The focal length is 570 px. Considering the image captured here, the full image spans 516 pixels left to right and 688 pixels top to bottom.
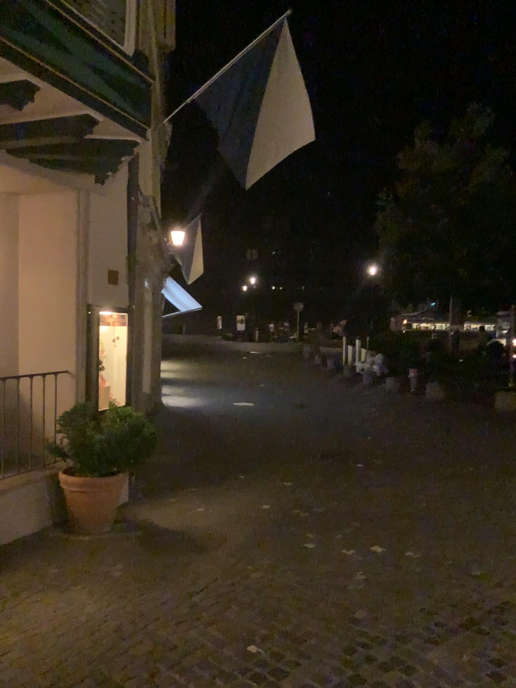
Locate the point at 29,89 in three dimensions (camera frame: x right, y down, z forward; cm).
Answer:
(-134, -146, 337)

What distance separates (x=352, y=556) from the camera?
4.30 m

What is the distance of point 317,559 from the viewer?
4230mm

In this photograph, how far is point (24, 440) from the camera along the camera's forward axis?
475 centimetres

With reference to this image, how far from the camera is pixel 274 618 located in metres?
3.31

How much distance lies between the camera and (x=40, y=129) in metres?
3.76

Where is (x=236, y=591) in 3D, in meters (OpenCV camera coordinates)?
(-0.13, 1.63, 3.65)

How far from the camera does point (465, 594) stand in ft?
12.2

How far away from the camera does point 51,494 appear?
15.9 feet

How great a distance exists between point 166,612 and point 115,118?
324 cm

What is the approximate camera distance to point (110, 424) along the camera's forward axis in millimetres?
4684

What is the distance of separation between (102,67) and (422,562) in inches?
162

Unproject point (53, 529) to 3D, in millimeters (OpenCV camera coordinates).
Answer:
(-1660, 1576, 4668)

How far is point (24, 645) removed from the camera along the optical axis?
2.95 metres

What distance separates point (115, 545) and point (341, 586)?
1747 mm
